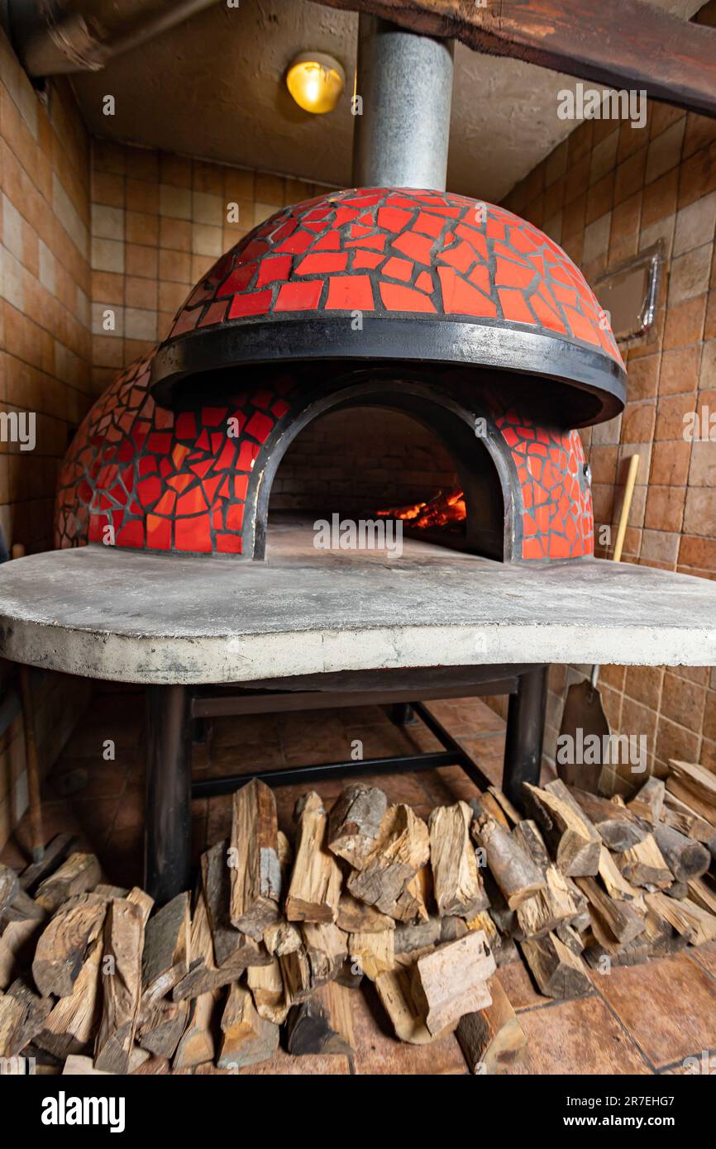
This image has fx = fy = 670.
**Given 2.7 feet, is the chopped wood piece at x=120, y=986 nearer the camera than that? Reply YES or NO.**
NO.

**Depth estimate for the red mosaic tile dome, please. In feet, please. No need to be exact.**
5 feet.

**How far is the red mosaic tile base from me, looking through this camera? In feet, please. No need to be exact.**
6 feet.

**Range to the spot at x=374, y=971? In feet, please. No need to be exact.**
5 feet.

**Is the spot at x=675, y=496 further away from the camera than the spot at x=470, y=281? Reply YES or NO.**
YES.

**Say the depth of the spot at x=484, y=327. In feet, please. No need to be exact.**
5 feet.

